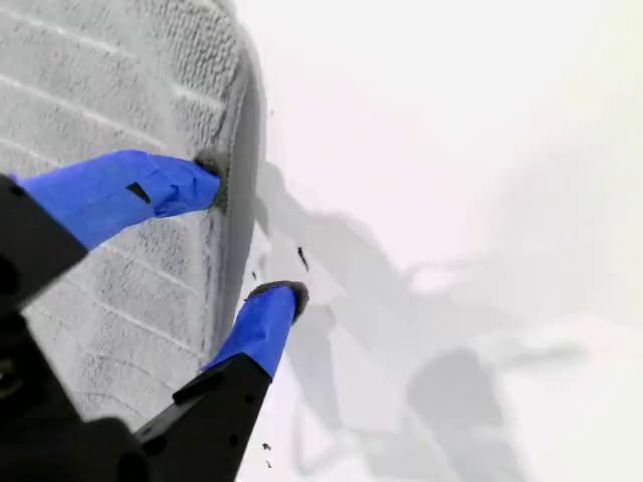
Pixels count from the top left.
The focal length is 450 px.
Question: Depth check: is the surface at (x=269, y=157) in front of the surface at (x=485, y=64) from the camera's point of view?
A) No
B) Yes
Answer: A) No

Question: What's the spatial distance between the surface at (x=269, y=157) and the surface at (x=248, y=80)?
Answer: 2.2cm.

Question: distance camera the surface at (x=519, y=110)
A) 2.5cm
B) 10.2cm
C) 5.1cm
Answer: B) 10.2cm

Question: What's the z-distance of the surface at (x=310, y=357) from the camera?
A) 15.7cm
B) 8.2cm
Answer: A) 15.7cm

